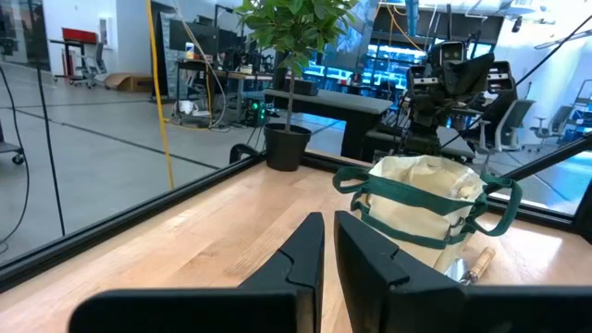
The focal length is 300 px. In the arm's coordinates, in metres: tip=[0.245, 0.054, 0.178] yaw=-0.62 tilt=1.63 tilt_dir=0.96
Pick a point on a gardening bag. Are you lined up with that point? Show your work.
Gardening bag: at (418, 200)
Spot straight below the gripper: below the image
Gap right in the image ≈ 0.120 m
Gap up in the image ≈ 0.185 m
Image right, in the arm's axes = (cos(yaw), sin(yaw)) = (cos(-0.62), sin(-0.62)) = (0.814, -0.581)
Image up, in the arm's axes = (-sin(yaw), cos(yaw)) = (0.581, 0.814)
Move = gap right × image right + gap up × image up = 0.120 × (0.814, -0.581) + 0.185 × (0.581, 0.814) = (0.205, 0.081) m
Target = tip + move = (0.245, 0.054) + (0.205, 0.081) = (0.450, 0.135) m
Distance to move = √(0.205² + 0.081²) = 0.220 m
Lined up (within 0.02 m)? 0.220 ≥ 0.02, so no
